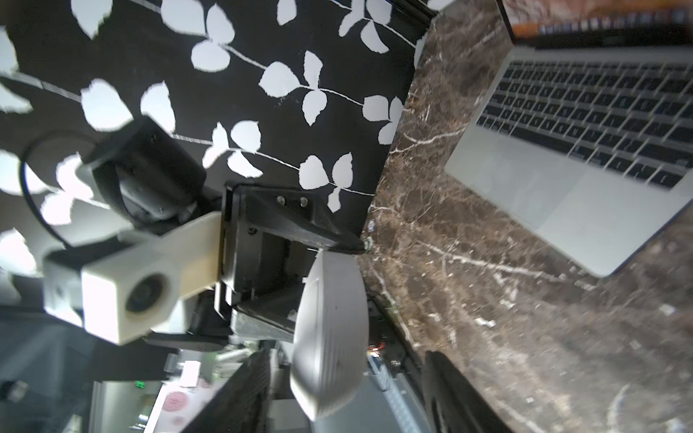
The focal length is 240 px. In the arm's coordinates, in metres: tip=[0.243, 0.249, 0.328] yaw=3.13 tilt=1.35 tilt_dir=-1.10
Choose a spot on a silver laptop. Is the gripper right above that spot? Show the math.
Silver laptop: pixel (574, 149)
Going straight down, the gripper lands at: (344, 361)
Offset right in the image ≈ 0.037 m
Offset up in the image ≈ 0.230 m
Image right, in the arm's axes = (cos(yaw), sin(yaw)) = (cos(3.13), sin(3.13)) = (-1.000, 0.012)
Image up, in the arm's axes = (-sin(yaw), cos(yaw)) = (-0.012, -1.000)
Move = offset right * image right + offset up * image up = 0.037 * (-1.000, 0.012) + 0.230 * (-0.012, -1.000) = (-0.040, -0.230) m
Target = tip + move = (0.243, 0.249) + (-0.040, -0.230) = (0.203, 0.019) m
Distance to move = sqrt((-0.040)^2 + (-0.230)^2) = 0.233 m
Lined up (within 0.02 m)? 0.233 >= 0.02, so no
